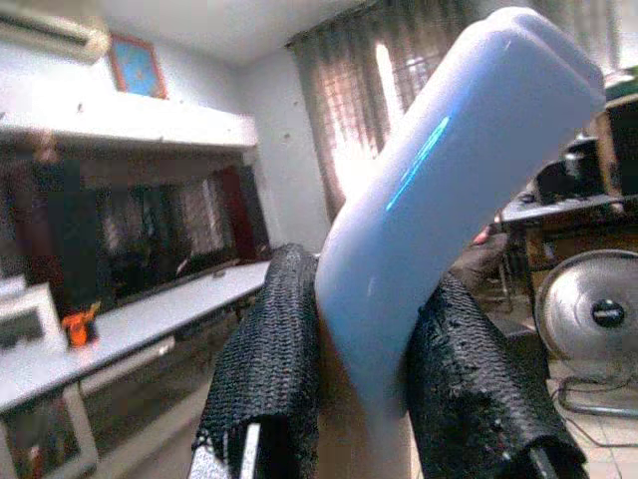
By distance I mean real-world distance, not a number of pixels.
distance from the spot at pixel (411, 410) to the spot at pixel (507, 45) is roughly 0.061 m
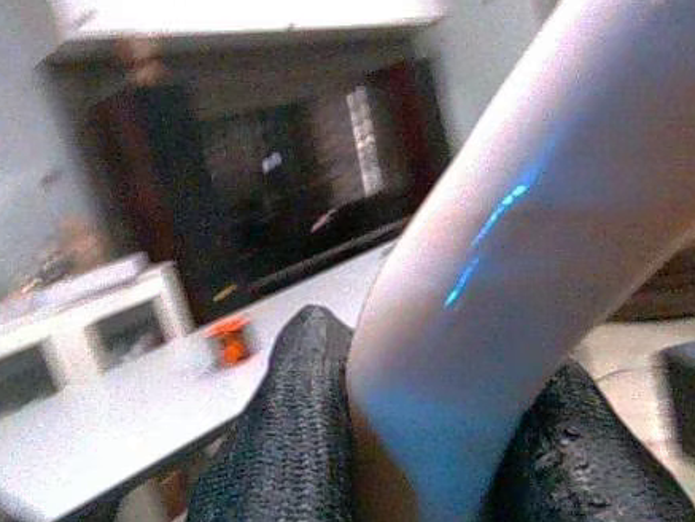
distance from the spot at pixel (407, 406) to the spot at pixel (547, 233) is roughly 0.023 m
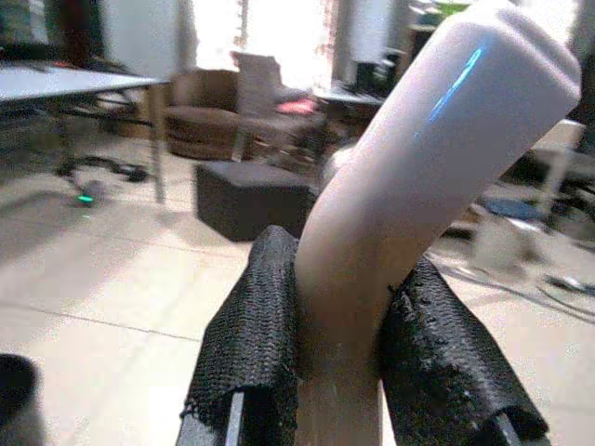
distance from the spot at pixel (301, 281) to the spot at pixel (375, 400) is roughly 0.032 m
